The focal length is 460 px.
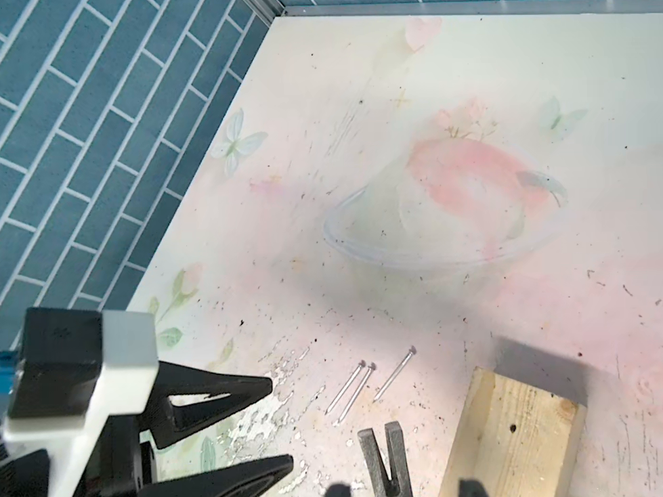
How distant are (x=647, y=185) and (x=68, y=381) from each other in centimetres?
40.8

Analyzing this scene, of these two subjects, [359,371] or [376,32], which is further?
[376,32]

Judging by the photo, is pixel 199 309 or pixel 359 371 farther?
pixel 199 309

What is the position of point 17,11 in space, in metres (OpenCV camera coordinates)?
(-0.379, -0.274, 0.618)

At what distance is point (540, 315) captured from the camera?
36.9 cm

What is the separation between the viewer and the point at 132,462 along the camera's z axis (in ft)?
0.757

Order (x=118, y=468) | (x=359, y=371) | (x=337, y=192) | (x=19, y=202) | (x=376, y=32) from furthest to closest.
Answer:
(x=19, y=202), (x=376, y=32), (x=337, y=192), (x=359, y=371), (x=118, y=468)

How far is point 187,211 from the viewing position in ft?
2.418

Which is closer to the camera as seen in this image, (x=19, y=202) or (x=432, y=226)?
(x=432, y=226)

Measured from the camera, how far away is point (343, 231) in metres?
0.532

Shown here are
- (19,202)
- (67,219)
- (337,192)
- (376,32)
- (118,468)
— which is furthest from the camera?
(67,219)

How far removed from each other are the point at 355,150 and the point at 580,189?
27.2 centimetres

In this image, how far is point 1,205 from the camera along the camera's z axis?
66.3cm

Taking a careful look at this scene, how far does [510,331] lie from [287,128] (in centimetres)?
41.9

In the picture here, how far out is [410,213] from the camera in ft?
1.591

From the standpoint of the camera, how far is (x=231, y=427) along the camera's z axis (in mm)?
535

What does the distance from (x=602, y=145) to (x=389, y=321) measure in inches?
9.97

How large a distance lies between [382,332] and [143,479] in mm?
263

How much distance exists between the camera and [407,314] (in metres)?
0.447

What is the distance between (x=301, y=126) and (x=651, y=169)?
435 millimetres

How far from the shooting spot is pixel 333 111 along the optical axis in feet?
2.018

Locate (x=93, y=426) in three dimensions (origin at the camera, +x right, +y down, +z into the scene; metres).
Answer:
(-0.094, 0.067, 0.200)

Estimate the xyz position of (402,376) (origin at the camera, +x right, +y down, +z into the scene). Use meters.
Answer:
(0.070, 0.113, 0.428)
